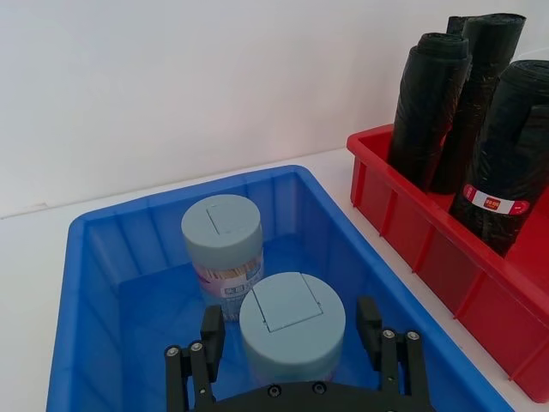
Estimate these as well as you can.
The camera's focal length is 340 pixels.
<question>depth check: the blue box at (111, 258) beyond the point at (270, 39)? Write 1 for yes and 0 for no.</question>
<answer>0</answer>
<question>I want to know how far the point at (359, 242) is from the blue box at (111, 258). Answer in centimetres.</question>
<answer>17.4 centimetres</answer>
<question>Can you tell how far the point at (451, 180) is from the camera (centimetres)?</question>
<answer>33.6 centimetres</answer>
